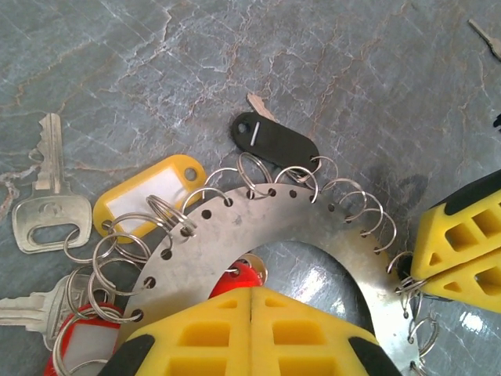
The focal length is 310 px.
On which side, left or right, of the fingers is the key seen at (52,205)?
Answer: Left.
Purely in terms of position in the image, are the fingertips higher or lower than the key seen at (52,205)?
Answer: Lower.
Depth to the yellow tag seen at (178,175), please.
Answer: ~131 millimeters.
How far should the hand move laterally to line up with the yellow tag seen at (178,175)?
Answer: Left by 31 millimeters.
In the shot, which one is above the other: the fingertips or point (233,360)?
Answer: The fingertips.
